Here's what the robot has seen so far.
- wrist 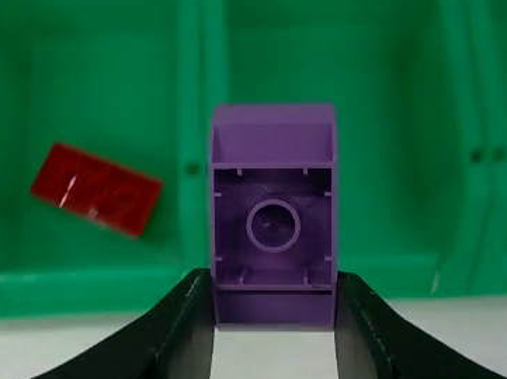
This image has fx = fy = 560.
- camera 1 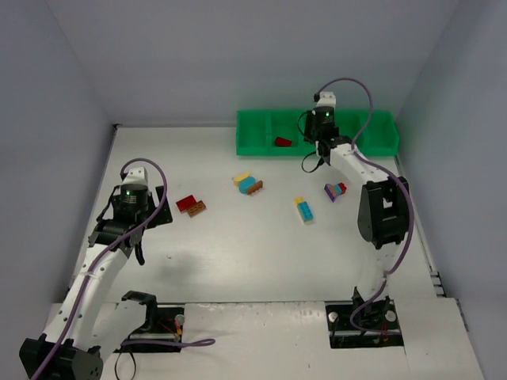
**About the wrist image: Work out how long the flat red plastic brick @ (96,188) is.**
6.2 centimetres

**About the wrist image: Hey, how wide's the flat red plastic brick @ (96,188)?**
3.2 centimetres

